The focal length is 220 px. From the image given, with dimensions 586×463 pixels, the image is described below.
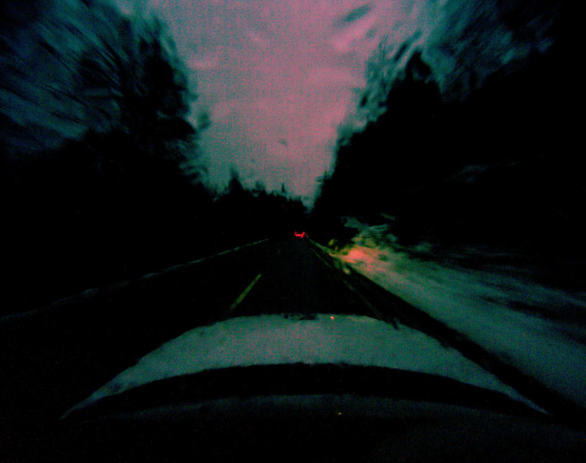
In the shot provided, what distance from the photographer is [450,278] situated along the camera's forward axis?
5.58 m

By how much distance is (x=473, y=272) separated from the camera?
5.31 meters

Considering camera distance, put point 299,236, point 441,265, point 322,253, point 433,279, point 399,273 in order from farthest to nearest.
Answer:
1. point 299,236
2. point 322,253
3. point 399,273
4. point 441,265
5. point 433,279

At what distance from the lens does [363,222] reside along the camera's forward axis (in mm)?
21229

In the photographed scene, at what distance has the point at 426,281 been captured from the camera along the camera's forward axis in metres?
6.13

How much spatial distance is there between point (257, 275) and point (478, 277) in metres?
6.32

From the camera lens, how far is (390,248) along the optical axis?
10752 millimetres

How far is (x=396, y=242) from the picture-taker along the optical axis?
10752 mm

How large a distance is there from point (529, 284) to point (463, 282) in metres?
1.26

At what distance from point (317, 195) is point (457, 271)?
51973mm

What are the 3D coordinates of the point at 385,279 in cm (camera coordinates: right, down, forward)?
(279, 152, 691)

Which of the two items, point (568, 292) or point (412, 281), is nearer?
point (568, 292)

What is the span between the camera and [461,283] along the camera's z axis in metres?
5.12

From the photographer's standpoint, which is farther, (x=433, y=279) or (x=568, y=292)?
(x=433, y=279)

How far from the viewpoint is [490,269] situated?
499 centimetres

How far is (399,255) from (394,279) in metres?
2.68

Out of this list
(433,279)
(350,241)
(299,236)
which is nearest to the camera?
(433,279)

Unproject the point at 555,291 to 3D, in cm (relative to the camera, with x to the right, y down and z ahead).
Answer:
(422, 99, 358)

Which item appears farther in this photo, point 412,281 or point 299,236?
point 299,236

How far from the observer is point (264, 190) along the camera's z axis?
6125cm

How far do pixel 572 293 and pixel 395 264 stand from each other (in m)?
5.43

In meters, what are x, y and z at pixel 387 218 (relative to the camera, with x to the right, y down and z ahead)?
(6.89, -0.91, 16.73)

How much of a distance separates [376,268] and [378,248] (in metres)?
3.71
